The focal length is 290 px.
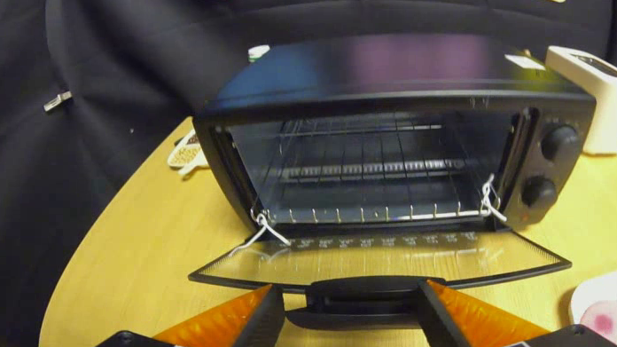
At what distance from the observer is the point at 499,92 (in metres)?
0.159

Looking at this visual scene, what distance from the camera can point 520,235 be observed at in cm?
24.5

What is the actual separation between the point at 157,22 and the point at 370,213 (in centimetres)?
73.5

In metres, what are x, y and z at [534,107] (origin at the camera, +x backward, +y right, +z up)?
(-0.158, 0.162, 0.055)

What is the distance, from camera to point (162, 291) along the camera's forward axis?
29.8cm

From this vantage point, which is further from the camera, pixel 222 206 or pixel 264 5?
pixel 264 5

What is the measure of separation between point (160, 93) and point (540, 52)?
1085 millimetres

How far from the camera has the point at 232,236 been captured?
0.344 m

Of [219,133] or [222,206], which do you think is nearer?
[219,133]

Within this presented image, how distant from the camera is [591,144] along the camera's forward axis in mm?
304

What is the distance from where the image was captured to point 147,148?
80.4cm

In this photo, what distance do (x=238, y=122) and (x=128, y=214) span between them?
37.2 centimetres

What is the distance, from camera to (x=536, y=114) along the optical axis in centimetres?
16.3

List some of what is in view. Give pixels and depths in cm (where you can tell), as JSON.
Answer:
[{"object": "oven", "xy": [391, 132]}, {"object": "door handle", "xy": [360, 300], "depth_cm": 14.5}]

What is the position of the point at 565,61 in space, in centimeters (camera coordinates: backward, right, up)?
(-31.8, 43.4, 22.8)

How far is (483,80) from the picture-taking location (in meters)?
0.177

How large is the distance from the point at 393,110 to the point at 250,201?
173 millimetres
